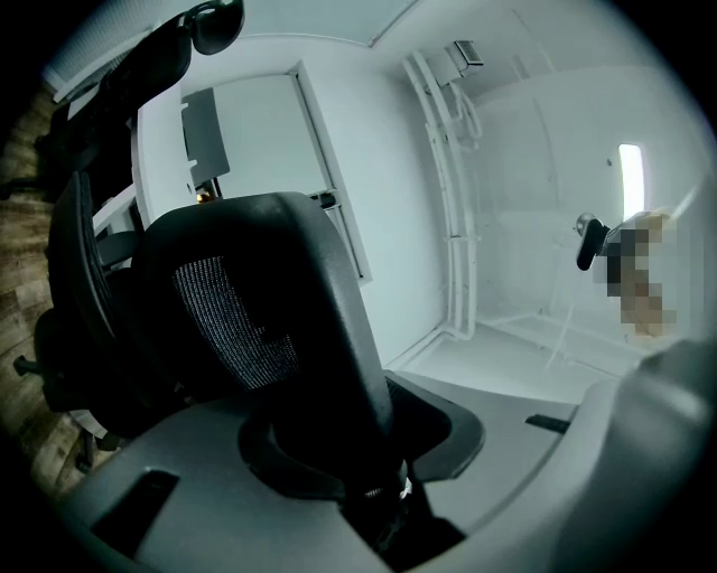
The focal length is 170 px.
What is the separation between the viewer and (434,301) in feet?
6.651

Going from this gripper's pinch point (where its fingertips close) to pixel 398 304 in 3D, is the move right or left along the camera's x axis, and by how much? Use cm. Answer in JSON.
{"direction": "right", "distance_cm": 40.5}

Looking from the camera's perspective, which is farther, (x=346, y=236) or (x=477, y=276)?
(x=477, y=276)

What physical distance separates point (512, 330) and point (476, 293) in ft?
3.010

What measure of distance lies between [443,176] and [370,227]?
3.090ft

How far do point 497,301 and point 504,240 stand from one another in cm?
91.1

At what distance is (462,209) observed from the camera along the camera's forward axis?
1.430m

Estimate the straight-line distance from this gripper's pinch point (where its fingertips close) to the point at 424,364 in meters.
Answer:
2.283

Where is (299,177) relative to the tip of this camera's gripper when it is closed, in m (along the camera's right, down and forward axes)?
(-0.458, -0.917, 1.024)

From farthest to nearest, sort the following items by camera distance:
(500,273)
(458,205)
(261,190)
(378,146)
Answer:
(500,273) > (458,205) > (378,146) > (261,190)

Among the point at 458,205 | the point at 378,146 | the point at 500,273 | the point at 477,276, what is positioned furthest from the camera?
the point at 477,276

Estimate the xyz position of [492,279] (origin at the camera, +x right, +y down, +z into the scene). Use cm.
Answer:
(190.6, -14.0, 204.4)

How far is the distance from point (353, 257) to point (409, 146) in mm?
1323

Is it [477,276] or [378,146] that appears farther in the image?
[477,276]

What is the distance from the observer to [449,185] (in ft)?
4.547

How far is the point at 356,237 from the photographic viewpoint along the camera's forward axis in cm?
139.1

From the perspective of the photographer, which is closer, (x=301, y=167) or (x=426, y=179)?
(x=301, y=167)

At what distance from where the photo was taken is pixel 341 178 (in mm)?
1181

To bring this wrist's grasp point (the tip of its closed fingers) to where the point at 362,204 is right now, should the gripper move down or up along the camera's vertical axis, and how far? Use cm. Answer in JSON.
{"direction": "up", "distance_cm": 74.5}

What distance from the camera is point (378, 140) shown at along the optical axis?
1.229 metres

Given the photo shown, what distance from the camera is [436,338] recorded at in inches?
85.98

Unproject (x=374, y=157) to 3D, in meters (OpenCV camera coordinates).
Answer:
(0.145, -1.147, 1.253)

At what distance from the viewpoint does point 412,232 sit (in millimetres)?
1624

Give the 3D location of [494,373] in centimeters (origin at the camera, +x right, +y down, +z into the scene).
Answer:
(163.5, 101.2, 158.7)

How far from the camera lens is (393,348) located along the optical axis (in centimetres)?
182.7

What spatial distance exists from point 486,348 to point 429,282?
50.17 inches

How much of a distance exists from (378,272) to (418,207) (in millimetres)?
831
